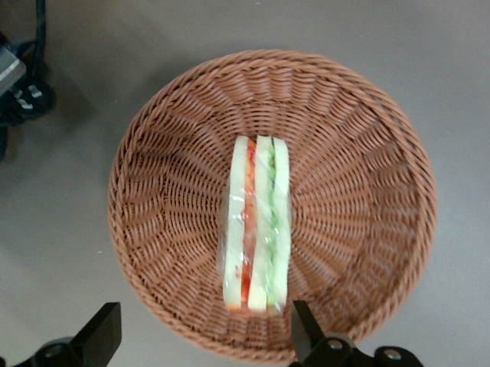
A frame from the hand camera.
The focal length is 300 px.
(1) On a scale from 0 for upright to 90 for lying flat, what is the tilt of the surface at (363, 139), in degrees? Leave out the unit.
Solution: 30
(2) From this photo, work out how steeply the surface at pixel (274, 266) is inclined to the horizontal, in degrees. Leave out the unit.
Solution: 40
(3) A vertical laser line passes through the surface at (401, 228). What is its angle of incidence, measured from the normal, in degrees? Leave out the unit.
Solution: 62
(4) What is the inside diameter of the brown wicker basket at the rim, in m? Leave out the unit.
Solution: 0.274
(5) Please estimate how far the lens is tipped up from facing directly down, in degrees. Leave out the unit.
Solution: 11
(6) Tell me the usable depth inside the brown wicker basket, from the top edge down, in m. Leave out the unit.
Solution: 0.043
